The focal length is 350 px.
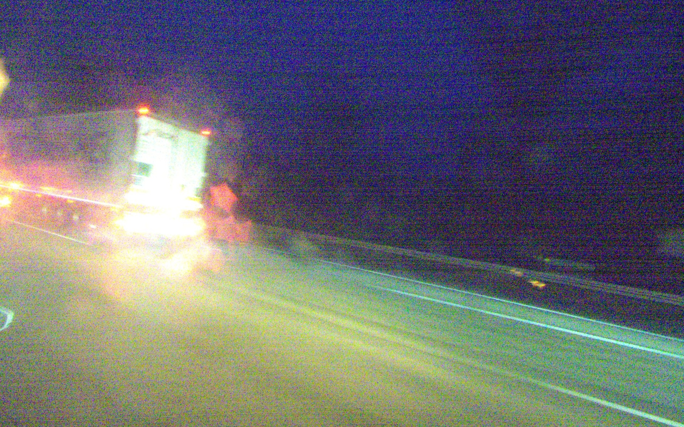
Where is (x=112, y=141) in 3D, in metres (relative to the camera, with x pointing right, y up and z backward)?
(-7.29, 2.49, -11.07)

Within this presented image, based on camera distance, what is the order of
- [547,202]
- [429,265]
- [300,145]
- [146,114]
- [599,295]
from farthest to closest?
[300,145]
[547,202]
[429,265]
[599,295]
[146,114]

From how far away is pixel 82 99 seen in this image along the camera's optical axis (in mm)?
52538

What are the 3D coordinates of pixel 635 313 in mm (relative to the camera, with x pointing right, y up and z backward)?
(9248, -2770, -11153)

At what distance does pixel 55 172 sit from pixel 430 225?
1857 cm

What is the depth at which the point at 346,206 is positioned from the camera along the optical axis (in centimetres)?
2854

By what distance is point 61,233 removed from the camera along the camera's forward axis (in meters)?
11.2

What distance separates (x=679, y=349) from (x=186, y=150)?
12.9 metres

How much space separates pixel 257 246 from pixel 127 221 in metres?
6.57

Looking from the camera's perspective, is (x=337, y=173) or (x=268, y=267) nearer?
(x=268, y=267)

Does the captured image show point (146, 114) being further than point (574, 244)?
No

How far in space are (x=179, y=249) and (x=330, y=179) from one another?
61.8ft

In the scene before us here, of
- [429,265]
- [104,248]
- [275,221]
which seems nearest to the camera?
[104,248]

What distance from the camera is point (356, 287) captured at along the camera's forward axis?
8799 millimetres

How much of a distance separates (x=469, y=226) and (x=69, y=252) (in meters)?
22.6

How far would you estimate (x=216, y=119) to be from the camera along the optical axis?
11732mm

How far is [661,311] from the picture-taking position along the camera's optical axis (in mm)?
10985

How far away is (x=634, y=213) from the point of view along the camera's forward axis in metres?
17.0

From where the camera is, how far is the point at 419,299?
28.0 feet

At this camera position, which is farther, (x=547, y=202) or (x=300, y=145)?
(x=300, y=145)

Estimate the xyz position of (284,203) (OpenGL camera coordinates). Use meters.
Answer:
(-4.92, 1.57, -29.42)

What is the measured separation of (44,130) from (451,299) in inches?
636

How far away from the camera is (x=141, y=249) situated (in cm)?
1017
